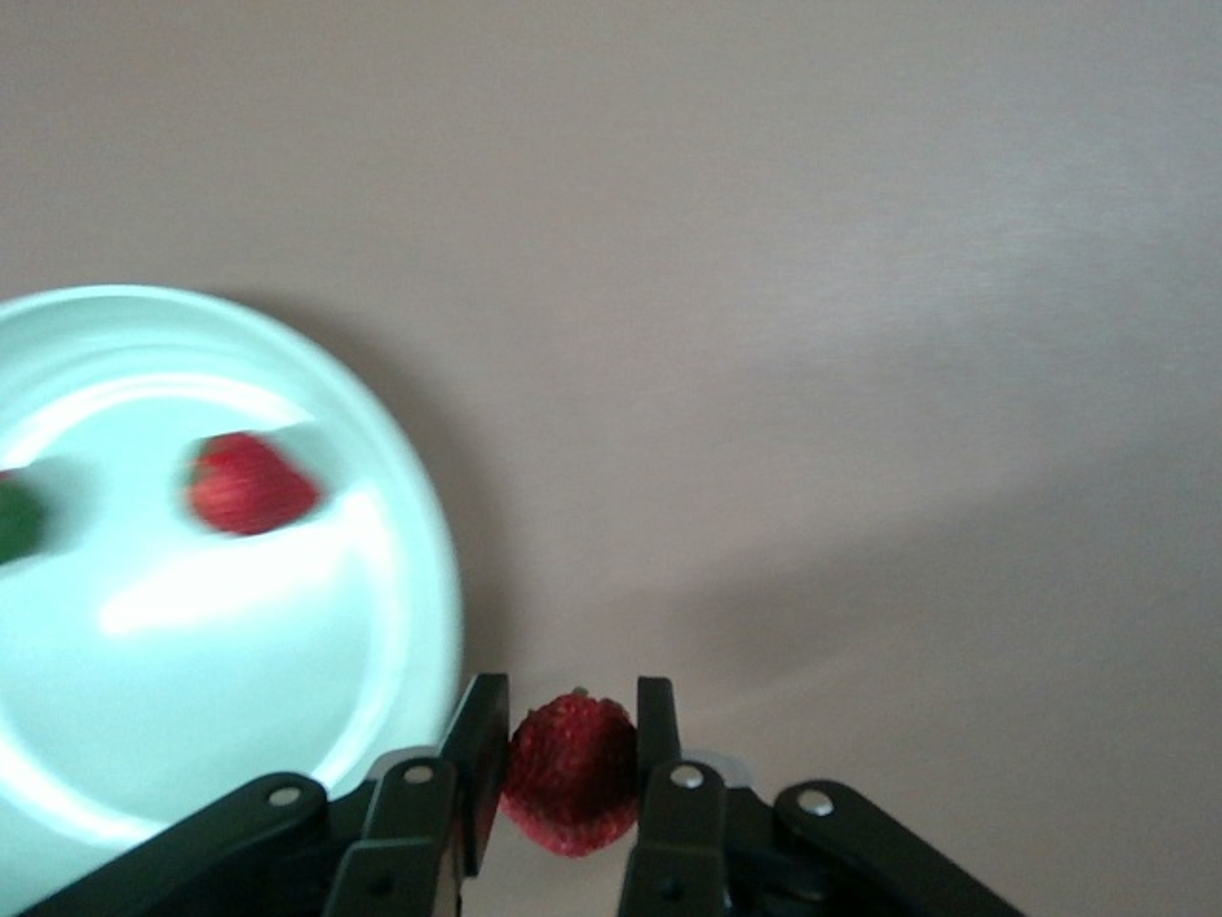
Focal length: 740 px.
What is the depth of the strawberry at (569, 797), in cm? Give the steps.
Physical size: about 3.3 cm
Opposite edges: (559, 854), (589, 694)
Apparent size = sqrt((589 - 559)^2 + (854 - 694)^2) = 163 px
Depth = focal length * physical size / apparent size = 740 * 3.3 / 163 = 15.0 cm
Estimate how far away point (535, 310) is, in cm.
23.3
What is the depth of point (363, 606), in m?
0.231
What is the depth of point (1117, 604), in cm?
22.7
